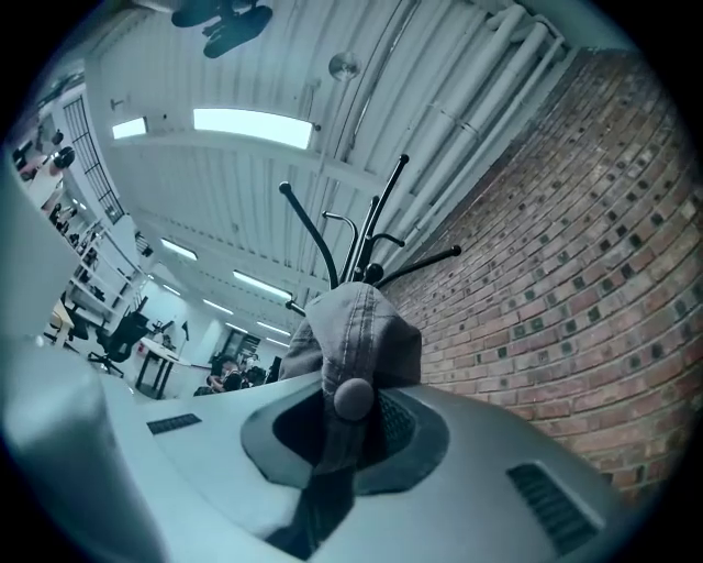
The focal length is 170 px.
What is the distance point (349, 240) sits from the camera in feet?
7.213

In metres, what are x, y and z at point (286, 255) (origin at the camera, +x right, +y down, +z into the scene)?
(-1.103, -0.428, 2.624)

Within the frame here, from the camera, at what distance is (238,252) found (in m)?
2.642

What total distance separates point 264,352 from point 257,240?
7.215 feet

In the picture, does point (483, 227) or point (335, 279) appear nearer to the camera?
point (335, 279)

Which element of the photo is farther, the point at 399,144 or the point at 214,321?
the point at 214,321

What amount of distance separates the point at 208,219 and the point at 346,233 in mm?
2452

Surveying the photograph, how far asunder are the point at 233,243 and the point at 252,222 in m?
0.826

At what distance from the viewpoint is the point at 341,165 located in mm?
1341

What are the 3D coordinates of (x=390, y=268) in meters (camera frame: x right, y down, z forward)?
(0.449, -0.150, 1.940)

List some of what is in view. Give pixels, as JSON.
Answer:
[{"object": "cap", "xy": [358, 326]}]

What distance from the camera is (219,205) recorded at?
196.9 cm

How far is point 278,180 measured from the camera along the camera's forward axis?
63.52 inches

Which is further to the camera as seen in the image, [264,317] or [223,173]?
[264,317]

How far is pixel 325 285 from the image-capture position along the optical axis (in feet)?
9.598

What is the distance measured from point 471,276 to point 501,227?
1.057 feet

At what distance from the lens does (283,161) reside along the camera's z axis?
1.251 meters

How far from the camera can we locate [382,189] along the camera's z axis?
1382 mm
